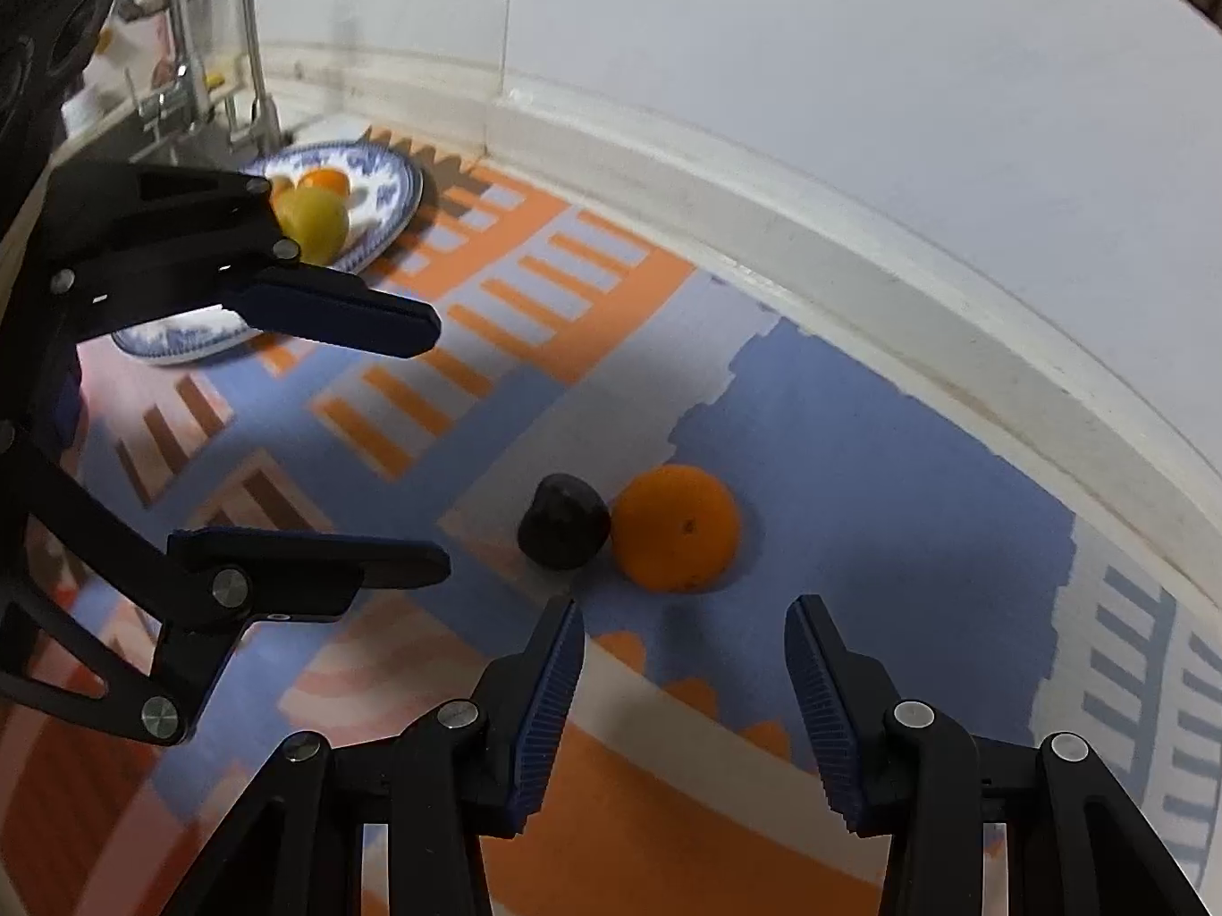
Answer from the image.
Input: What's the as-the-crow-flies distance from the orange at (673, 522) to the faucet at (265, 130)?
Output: approximately 48.2 centimeters
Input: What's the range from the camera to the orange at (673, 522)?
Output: approximately 16.1 centimeters
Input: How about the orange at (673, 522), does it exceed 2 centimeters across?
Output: yes
